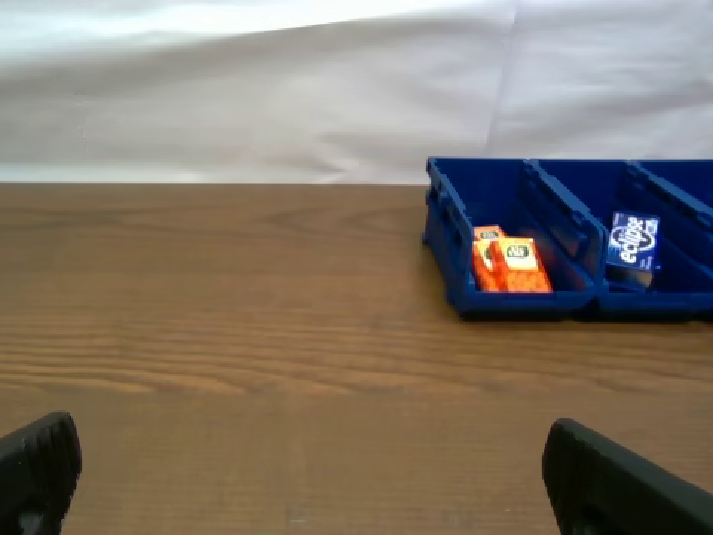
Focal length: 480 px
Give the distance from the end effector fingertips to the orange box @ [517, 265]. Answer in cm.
33.7 cm
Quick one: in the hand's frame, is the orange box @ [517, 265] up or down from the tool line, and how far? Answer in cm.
down: 9.5 cm
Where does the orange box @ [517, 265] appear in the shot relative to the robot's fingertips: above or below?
above
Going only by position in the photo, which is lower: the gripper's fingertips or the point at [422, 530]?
the point at [422, 530]
